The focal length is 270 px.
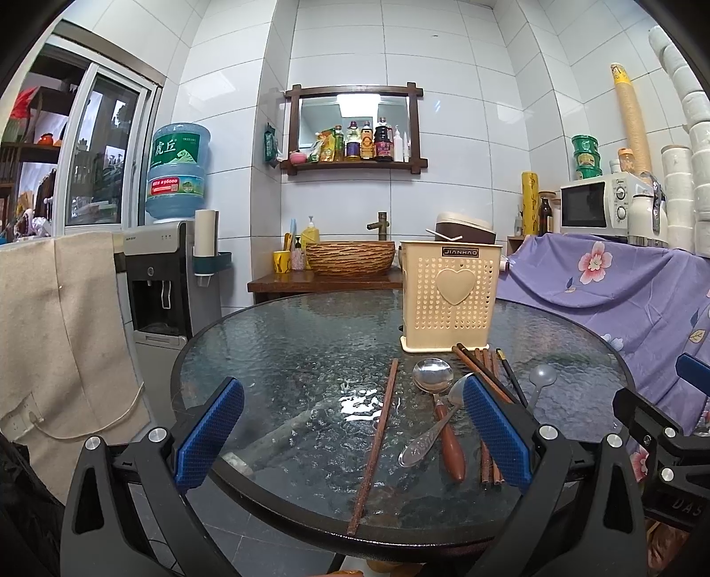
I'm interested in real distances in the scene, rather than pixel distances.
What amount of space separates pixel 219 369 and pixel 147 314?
2.785 feet

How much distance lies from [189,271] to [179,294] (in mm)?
87

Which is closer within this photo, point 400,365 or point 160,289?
point 400,365

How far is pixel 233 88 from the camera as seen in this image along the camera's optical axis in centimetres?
89.3

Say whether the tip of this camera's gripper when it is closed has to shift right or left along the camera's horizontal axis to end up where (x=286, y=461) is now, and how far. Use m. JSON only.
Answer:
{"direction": "left", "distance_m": 0.053}

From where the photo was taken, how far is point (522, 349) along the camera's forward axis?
14.67 inches

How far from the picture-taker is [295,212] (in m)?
1.413

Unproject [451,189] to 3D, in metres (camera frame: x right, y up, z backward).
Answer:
(0.535, 0.600, -1.350)

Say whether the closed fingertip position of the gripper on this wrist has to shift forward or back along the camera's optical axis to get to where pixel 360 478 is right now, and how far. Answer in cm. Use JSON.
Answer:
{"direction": "forward", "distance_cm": 3.4}

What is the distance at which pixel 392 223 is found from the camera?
55.34 inches

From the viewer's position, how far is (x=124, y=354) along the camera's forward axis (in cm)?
79.9

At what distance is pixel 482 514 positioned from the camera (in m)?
0.119

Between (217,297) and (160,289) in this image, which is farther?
(217,297)

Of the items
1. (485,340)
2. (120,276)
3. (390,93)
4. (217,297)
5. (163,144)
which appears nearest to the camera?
(485,340)

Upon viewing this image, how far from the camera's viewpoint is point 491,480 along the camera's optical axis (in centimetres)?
14.6

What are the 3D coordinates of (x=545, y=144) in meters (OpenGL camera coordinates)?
(1.086, 0.878, -1.078)

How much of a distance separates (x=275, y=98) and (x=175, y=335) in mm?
1255

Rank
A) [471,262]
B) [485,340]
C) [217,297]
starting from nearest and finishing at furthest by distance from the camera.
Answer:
[471,262]
[485,340]
[217,297]

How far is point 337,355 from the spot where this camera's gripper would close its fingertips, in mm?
255

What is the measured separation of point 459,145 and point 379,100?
530 millimetres

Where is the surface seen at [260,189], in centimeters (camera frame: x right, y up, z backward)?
(-42.1, 49.0, -109.9)

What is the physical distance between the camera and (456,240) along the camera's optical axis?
1057 millimetres

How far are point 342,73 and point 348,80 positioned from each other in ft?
0.237

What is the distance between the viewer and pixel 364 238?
56.26 inches

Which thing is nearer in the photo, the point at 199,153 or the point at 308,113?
the point at 199,153

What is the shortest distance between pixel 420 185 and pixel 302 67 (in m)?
1.070

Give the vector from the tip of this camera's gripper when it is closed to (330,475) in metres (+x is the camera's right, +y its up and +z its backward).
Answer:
(-0.017, -0.094, -0.038)
